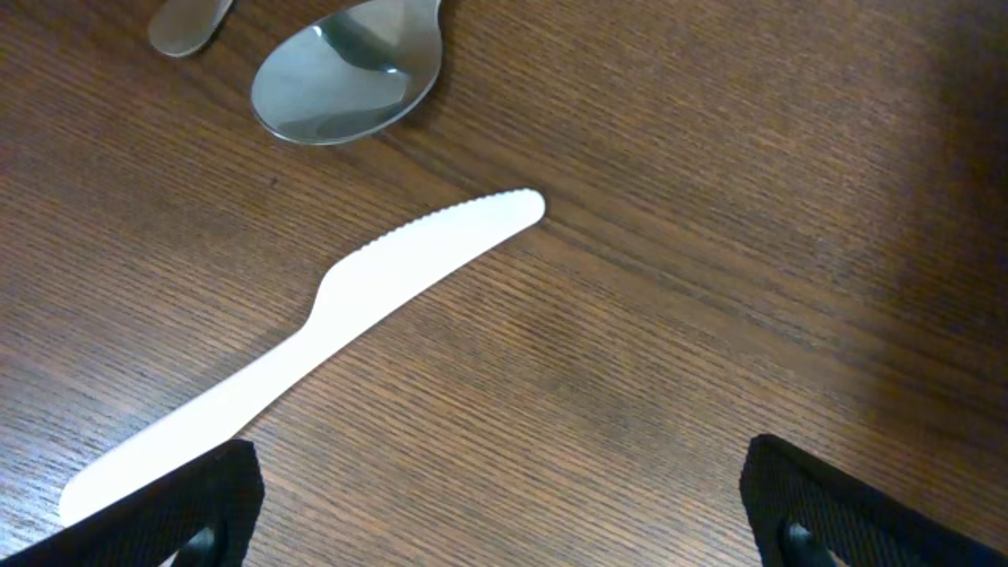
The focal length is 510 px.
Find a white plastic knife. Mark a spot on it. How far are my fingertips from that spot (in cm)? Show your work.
Where the fingertips would meet: at (501, 465), depth ~ 9.5 cm
White plastic knife: at (400, 265), depth ~ 16.0 cm
Ahead = object depth - fingertip depth = 16.0 - 9.5 = 6.5 cm
Right of the fingertips ~ -3.2 cm
Down from the fingertips ~ -4.0 cm
Distance = sqrt(ahead**2 + right**2 + down**2) = sqrt(6.5**2 + (-3.2)**2 + (-4.0)**2) = 8.3 cm
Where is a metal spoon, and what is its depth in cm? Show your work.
Location: (348, 76)
Edge pixels: (255, 108), (440, 41)
Apparent size = sqrt((440 - 255)**2 + (108 - 41)**2) = 197 px
True size ~ 5.9 cm
Distance = focal length * true size / apparent size = 510 * 5.9 / 197 = 15.3 cm
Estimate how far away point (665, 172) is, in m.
0.164
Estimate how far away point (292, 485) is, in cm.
15.9
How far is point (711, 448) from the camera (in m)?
0.159
